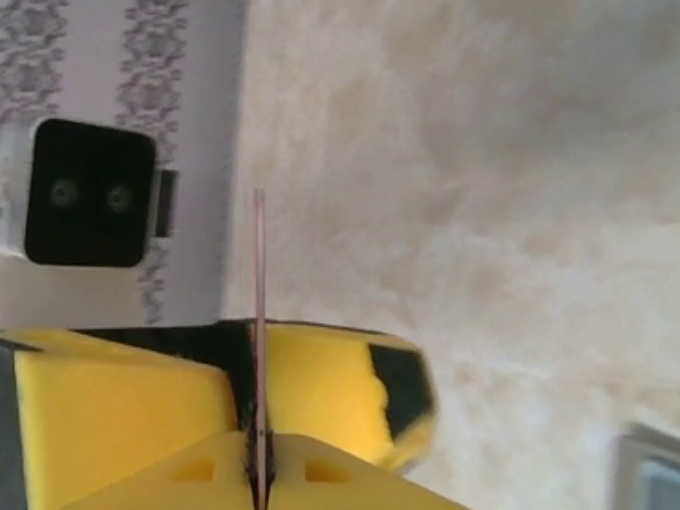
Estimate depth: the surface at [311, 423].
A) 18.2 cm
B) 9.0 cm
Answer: A
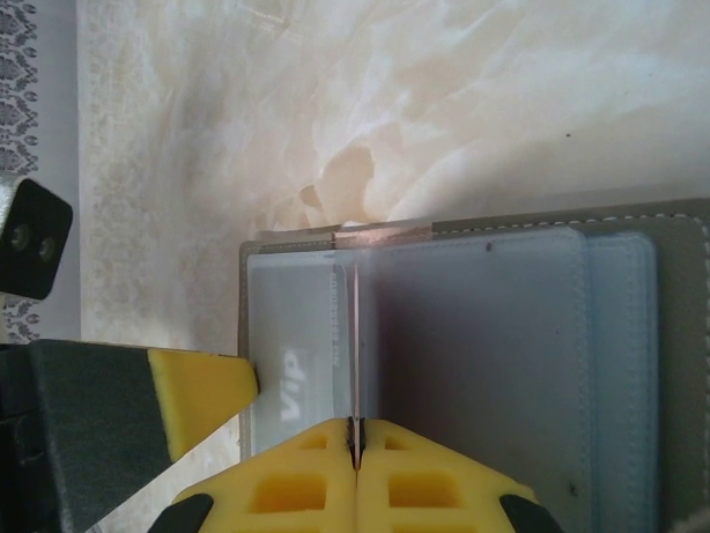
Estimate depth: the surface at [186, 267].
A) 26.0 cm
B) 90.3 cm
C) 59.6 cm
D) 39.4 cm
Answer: A
